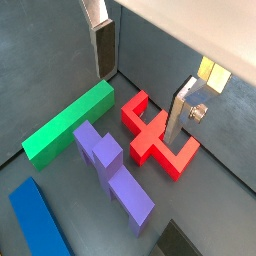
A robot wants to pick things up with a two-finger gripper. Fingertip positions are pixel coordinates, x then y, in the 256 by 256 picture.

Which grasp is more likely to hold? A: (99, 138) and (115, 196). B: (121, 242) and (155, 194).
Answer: A

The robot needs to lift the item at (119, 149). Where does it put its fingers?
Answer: [[88, 184], [127, 146]]

